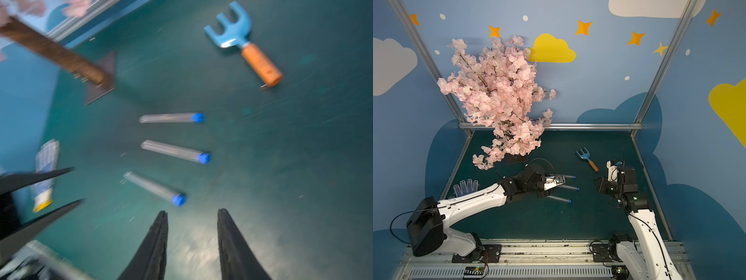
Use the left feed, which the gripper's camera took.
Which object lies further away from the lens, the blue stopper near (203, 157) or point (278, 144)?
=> blue stopper near (203, 157)
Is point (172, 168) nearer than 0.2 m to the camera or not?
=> Nope.
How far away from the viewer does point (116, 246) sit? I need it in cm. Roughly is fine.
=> 35
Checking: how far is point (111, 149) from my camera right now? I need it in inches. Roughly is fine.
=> 17
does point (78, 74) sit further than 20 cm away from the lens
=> Yep.
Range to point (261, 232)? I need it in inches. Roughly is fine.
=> 9
